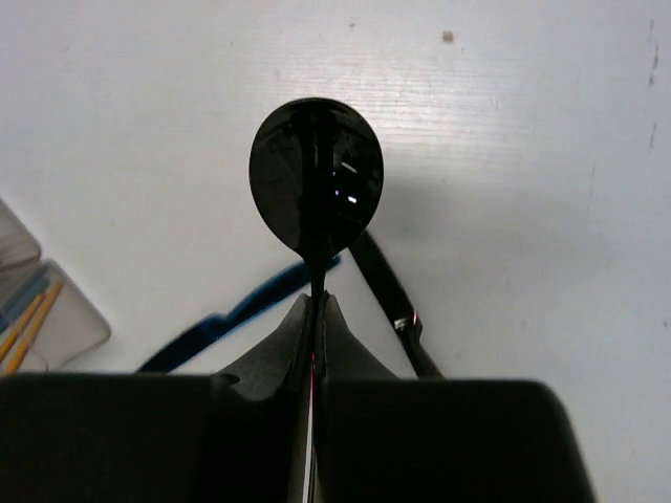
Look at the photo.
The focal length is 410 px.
For this image, determine the depth of the black spoon at 315,173.
Options: 5.9cm | 11.8cm | 16.8cm | 8.3cm
Answer: 11.8cm
Distance of the blue knife at 246,311 from camera < 17cm?
Options: Yes | No
Answer: No
Quick one: depth of the black utensil at 390,299?
Options: 27.1cm | 137.7cm | 46.6cm | 80.1cm
Answer: 27.1cm
What's the distance from my viewpoint to the spot at pixel 609,199?
Options: 23.9cm | 35.0cm | 51.1cm | 74.7cm
Answer: 23.9cm
Estimate depth: the spot at pixel 274,316.
Options: 52.2cm | 28.9cm
Answer: 28.9cm
The spot at pixel 513,25 is less than 15cm from camera, true?
Options: Yes | No
Answer: No
